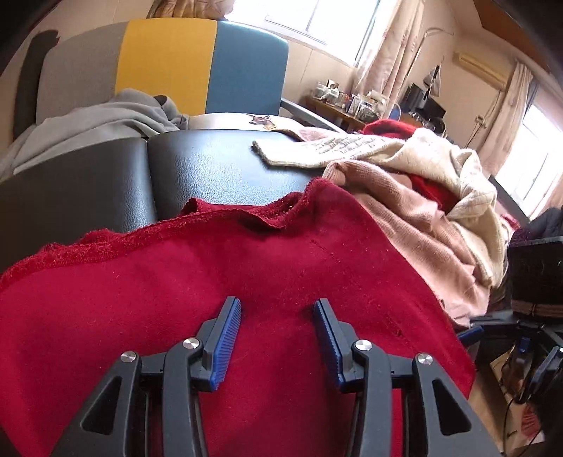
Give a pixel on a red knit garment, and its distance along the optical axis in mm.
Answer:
(218, 281), 140 mm

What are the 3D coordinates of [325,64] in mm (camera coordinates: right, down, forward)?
(340, -1283, 1095)

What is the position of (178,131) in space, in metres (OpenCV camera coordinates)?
(-0.177, -0.210, 0.325)

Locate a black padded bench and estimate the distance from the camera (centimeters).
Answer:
[225, 169], 27.6 centimeters

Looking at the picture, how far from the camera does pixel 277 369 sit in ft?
0.331

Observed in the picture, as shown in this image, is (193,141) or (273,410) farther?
(193,141)

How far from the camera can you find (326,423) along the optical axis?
0.267 feet

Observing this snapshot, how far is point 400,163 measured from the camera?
34.1 centimetres

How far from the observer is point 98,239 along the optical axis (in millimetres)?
133

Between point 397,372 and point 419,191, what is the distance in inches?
15.84

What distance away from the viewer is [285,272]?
148 mm

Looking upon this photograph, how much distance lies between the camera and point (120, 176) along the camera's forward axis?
213 mm

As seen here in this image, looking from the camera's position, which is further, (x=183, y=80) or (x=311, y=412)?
(x=183, y=80)

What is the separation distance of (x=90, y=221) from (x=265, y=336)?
201mm

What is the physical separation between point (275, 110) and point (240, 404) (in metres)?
1.108

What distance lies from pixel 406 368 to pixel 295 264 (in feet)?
0.333

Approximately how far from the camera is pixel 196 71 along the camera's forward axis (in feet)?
1.960

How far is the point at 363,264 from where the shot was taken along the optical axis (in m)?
0.154

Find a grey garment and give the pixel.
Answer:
(99,120)
